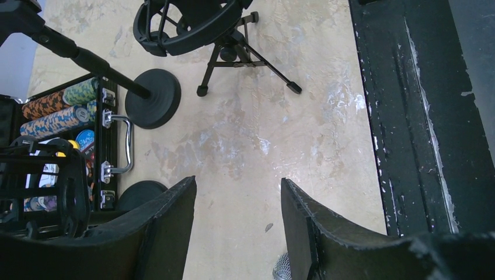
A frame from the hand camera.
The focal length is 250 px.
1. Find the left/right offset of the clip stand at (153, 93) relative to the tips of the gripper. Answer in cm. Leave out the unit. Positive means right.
-15.8
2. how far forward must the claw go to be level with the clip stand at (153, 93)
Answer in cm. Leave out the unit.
26.6
